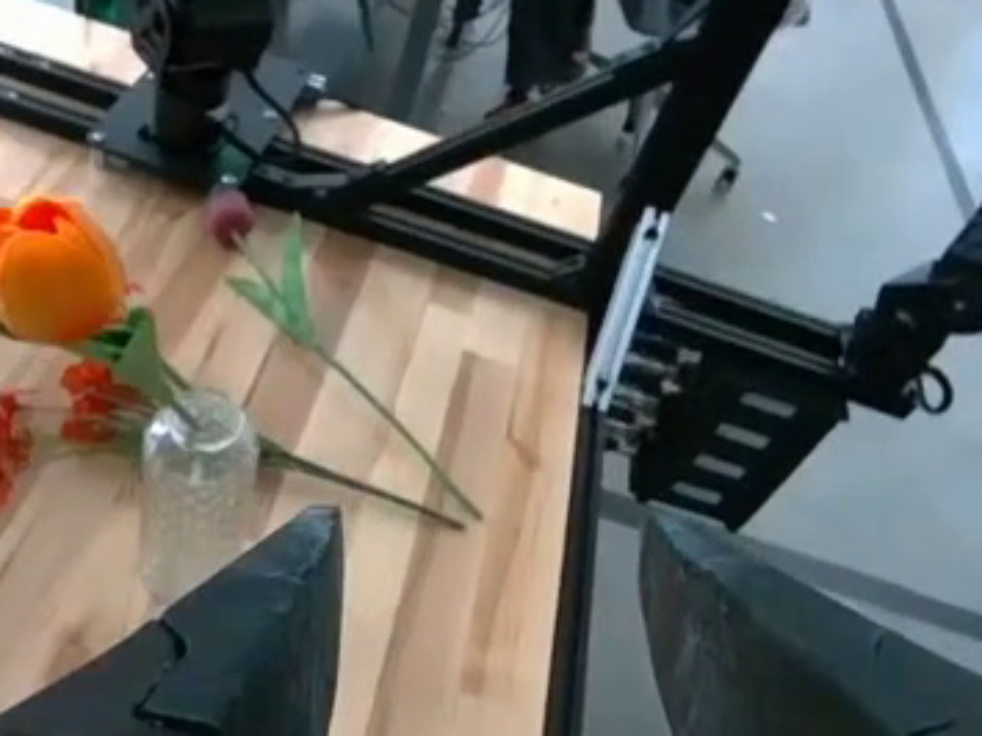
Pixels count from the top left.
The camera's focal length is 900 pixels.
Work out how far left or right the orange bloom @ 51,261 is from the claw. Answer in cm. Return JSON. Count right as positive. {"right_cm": -10.1}
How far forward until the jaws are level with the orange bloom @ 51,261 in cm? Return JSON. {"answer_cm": 12.0}
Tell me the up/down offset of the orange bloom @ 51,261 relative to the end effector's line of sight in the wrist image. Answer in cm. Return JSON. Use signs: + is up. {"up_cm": 1.3}
